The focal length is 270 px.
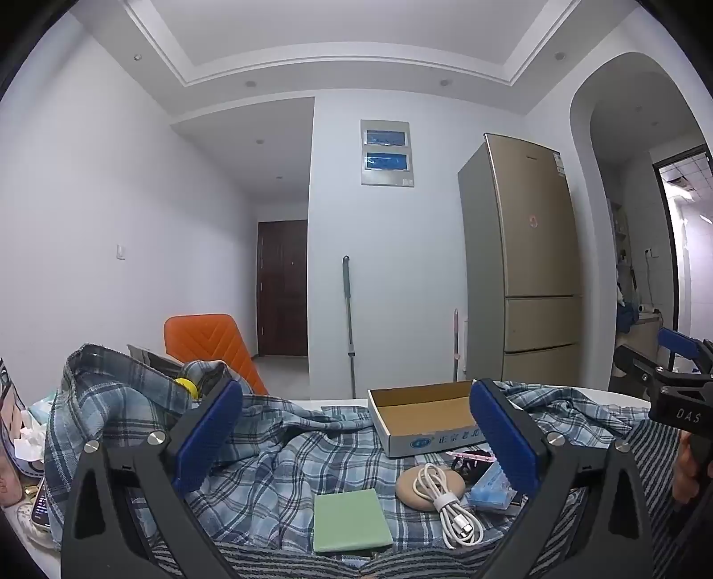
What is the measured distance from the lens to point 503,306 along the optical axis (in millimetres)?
1121

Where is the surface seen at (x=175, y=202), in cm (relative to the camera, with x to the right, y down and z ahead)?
(-158.7, -86.1, 190.8)

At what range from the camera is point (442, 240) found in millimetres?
1582

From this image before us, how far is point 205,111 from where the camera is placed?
154.2 cm

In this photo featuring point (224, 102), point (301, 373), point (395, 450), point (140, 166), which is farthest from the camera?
point (301, 373)

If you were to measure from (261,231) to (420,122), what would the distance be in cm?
328.5

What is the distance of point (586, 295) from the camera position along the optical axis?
4.093 ft

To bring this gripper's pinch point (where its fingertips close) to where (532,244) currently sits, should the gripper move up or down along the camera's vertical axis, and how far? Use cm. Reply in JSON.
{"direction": "up", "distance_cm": 29.6}

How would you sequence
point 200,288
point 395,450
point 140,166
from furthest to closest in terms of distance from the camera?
point 200,288 > point 140,166 > point 395,450

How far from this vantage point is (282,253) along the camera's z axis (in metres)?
4.161

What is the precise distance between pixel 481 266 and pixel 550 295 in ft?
1.364

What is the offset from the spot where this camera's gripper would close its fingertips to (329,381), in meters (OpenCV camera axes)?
(-0.154, 0.442, 1.432)

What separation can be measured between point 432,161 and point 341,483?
1.799m

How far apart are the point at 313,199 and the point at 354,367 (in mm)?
1033

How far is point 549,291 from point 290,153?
2651 millimetres

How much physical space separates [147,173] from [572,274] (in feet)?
9.267

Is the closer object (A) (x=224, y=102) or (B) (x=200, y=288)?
(A) (x=224, y=102)

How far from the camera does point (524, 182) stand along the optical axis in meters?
1.068

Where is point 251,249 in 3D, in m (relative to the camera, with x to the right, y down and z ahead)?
(-1.626, -0.790, 3.993)

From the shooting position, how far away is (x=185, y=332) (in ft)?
2.597

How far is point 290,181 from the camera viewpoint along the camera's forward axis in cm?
328.7

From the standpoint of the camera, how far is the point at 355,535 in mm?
180

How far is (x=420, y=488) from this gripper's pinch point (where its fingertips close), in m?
0.222

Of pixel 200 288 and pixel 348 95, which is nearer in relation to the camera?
pixel 348 95

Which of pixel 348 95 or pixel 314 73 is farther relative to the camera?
pixel 348 95

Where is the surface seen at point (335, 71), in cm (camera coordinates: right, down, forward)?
(-13.9, -155.0, 137.3)

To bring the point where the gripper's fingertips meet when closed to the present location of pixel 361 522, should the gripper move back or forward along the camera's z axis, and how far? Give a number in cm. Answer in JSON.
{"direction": "forward", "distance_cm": 7.0}
